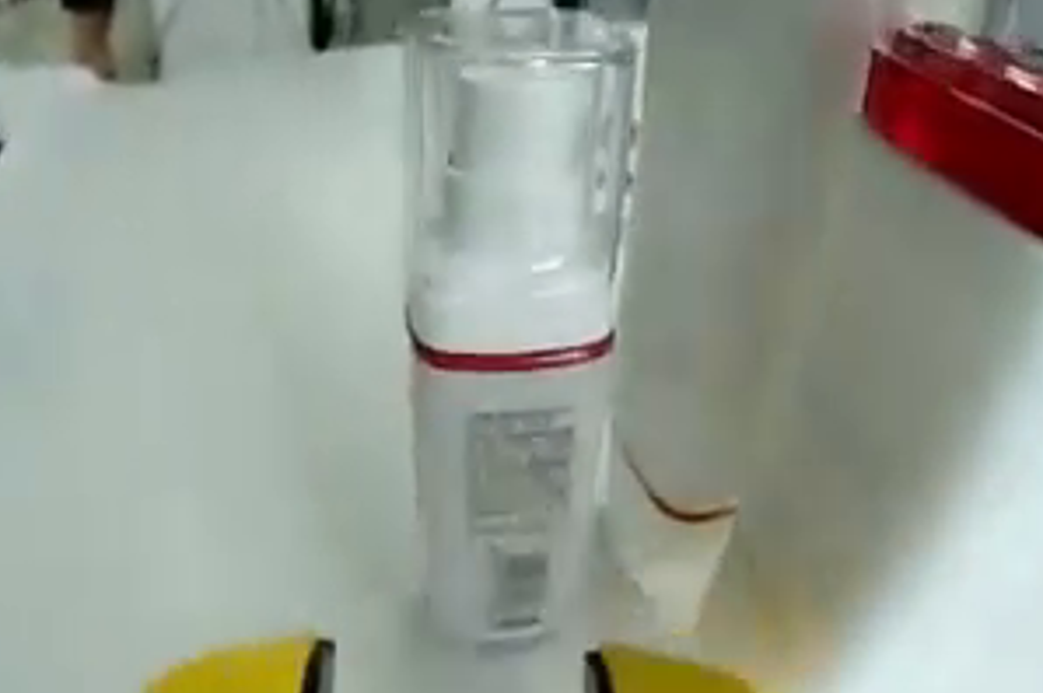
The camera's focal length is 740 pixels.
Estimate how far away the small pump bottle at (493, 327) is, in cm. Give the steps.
Physical size ≈ 2.8 cm
Edges: (407, 327), (614, 327)
Size in pixels = 614 - 407 = 207 px
Distance from the camera = focal length · physical size / size in pixels = 740 · 2.8 / 207 = 10.0 cm
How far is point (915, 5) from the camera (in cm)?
6.7
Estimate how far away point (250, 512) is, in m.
0.17
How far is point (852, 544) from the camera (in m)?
0.08
